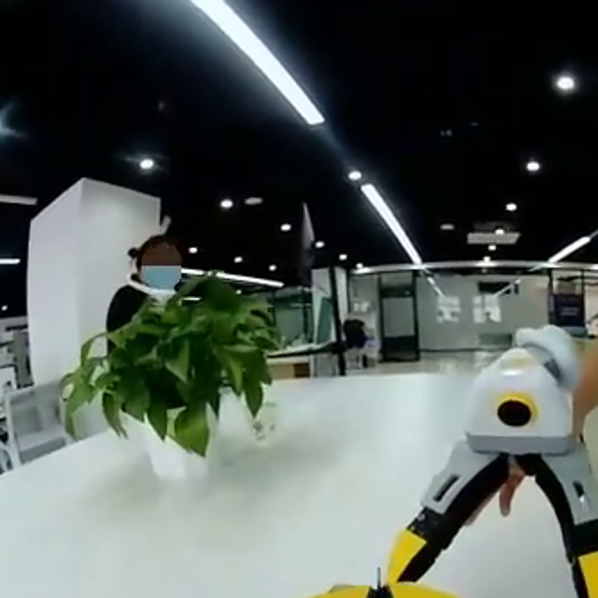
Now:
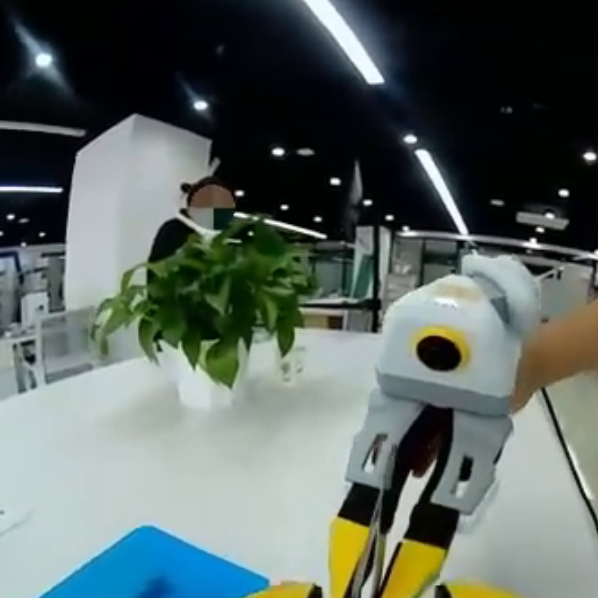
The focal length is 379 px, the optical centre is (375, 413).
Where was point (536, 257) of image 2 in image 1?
[491, 275]
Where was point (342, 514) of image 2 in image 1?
moved
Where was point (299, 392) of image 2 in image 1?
[275, 450]
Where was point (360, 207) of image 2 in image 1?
[313, 250]
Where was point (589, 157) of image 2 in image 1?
[533, 167]
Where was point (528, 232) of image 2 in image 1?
[481, 251]
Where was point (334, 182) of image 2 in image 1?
[285, 228]
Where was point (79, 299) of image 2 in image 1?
[46, 371]
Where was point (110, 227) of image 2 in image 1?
[69, 295]
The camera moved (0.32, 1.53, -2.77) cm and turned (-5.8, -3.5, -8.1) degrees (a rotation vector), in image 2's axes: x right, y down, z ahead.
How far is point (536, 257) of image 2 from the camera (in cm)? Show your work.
In image 1: (491, 275)
Lens distortion: too large to triangulate
Estimated depth ≈ 515.1 cm
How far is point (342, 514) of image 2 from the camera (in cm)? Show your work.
In image 1: it moved, so can't triangulate
Estimated depth ≈ 18.4 cm
